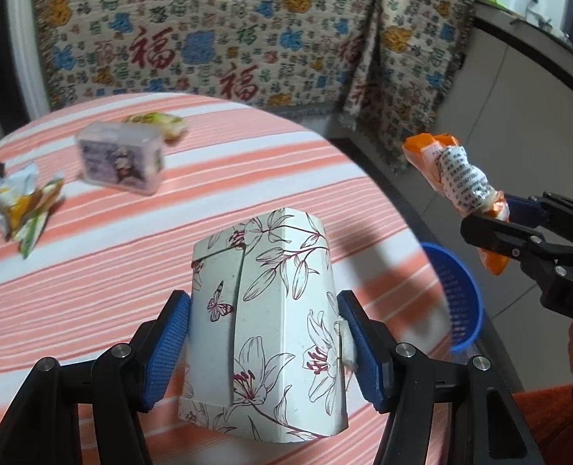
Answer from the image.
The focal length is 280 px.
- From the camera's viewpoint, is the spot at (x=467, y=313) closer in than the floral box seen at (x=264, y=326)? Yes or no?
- No
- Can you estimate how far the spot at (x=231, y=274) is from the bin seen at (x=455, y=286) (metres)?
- Around 0.620 metres, point to point.
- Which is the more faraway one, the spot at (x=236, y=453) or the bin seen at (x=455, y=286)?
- The bin seen at (x=455, y=286) is further.
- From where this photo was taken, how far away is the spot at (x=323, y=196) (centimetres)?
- The camera is 28.1 centimetres from the spot at (x=323, y=196).
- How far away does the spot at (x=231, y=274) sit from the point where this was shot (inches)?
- 3.8 inches or so.
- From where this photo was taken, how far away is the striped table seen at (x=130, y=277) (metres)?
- That's 0.184 metres.
